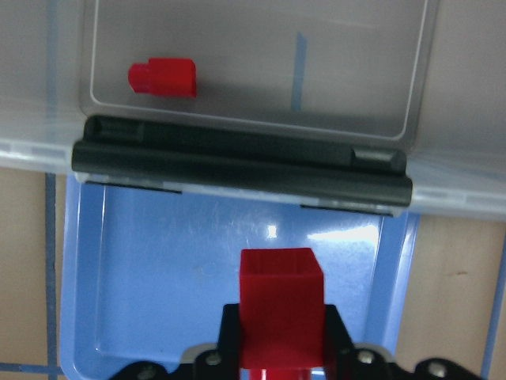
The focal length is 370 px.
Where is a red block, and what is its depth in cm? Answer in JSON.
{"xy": [281, 308], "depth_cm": 14.1}
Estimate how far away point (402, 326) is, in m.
0.389
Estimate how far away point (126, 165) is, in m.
0.189
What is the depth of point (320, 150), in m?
0.199
